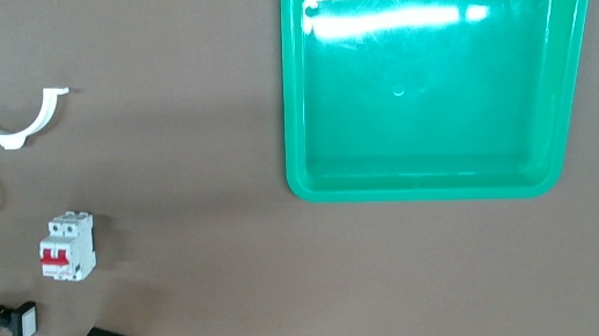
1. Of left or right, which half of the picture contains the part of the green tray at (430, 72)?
right
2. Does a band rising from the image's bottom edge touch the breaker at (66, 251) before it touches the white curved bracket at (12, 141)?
yes
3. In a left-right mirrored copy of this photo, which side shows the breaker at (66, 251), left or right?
right
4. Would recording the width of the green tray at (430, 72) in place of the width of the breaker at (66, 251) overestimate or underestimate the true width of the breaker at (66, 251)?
overestimate
